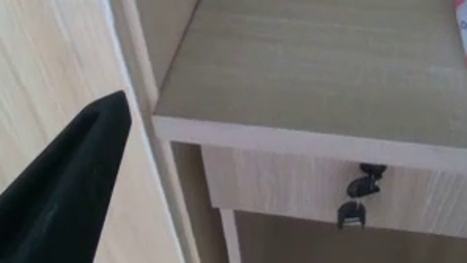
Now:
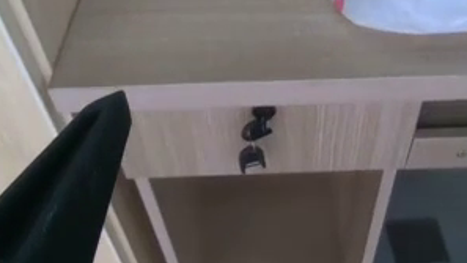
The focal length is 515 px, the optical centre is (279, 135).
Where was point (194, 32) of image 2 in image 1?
[308, 70]
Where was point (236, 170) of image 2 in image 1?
[332, 219]
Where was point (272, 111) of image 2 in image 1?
[382, 169]
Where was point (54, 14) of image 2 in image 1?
[167, 36]
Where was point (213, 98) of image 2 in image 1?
[322, 148]
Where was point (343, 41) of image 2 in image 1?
out of view
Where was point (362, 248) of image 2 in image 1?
out of view
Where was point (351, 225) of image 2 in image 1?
out of view
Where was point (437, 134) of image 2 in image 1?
out of view
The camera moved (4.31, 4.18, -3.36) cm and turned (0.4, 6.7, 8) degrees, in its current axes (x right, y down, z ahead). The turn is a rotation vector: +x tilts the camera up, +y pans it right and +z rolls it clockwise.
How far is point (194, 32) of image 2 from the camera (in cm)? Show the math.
Match in image 1: (308, 70)
Lens distortion: small
Without the rotation = (308, 70) rotated by (-0.4, -6.7, -8) degrees = (239, 74)
Shift in x = 239 - 194 = 45 px
Pixels from centre = 239 - 279 = -40 px
Depth = (focal length * move right - pixels from centre * move ahead) / shift = (515 * 4.31 - (-40) * (-3.36)) / 45 = (2219.65 - 134.4) / 45 = 2085.25 / 45 = 46.3 cm
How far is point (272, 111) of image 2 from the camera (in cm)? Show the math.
Match in image 1: (382, 169)
Lens distortion: small
Without the rotation = (382, 169) rotated by (-0.4, -6.7, -8) degrees = (325, 162)
Shift in x = 325 - 272 = 53 px
Pixels from centre = 325 - 279 = 46 px
Depth = (focal length * move right - pixels from centre * move ahead) / shift = (515 * 4.31 - 46 * (-3.36)) / 53 = (2219.65 - (-154.56)) / 53 = 2374.21 / 53 = 44.8 cm
